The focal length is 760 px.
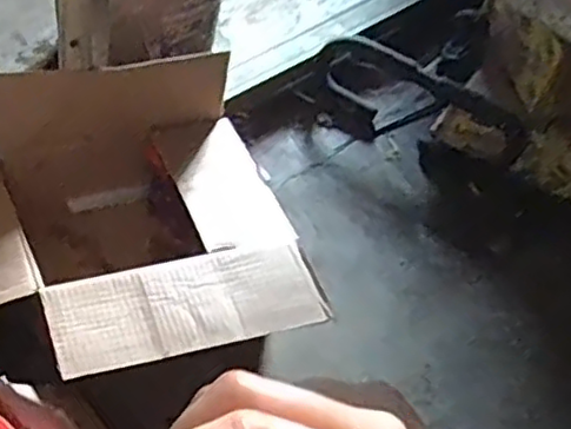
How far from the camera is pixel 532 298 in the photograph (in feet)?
3.74

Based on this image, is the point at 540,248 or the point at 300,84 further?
the point at 300,84

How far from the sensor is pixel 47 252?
970 mm

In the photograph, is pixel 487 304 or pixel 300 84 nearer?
pixel 487 304

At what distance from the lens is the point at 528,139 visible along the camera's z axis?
1.24m

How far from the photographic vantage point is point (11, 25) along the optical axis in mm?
1406

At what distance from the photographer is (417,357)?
3.482ft

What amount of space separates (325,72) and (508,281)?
430 mm

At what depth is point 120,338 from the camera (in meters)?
0.82

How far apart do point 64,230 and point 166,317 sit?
24.5 cm

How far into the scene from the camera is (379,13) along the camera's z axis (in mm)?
1322

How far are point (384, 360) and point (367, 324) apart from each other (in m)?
0.06

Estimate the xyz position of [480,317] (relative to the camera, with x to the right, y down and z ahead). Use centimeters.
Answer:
(25.2, 14.4, 111.7)

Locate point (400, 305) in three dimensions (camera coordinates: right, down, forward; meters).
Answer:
(0.148, 0.128, 1.101)

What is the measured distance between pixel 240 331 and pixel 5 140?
39.3 centimetres

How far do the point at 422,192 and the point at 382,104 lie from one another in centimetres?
16.1

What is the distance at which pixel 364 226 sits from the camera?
3.850 ft

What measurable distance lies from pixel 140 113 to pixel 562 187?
0.64 metres

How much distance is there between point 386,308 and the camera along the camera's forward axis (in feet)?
3.59

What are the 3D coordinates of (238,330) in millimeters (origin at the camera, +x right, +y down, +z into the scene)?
(-56, 132, 864)
